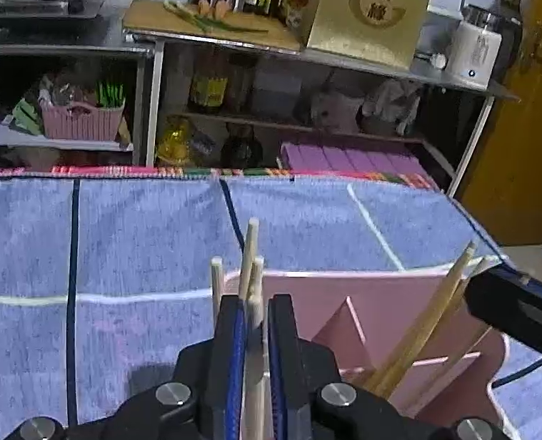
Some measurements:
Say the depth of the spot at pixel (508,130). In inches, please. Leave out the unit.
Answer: 54.3
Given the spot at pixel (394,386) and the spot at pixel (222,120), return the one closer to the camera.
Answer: spot at pixel (394,386)
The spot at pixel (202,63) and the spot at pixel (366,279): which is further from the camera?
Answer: spot at pixel (202,63)
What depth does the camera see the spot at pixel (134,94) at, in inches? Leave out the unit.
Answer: 41.7
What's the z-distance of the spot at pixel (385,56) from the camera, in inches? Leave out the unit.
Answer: 43.2
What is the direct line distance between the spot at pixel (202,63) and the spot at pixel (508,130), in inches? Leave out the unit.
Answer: 42.6
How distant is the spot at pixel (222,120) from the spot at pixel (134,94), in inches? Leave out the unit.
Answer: 18.7
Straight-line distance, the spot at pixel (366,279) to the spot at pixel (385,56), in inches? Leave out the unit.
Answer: 40.2
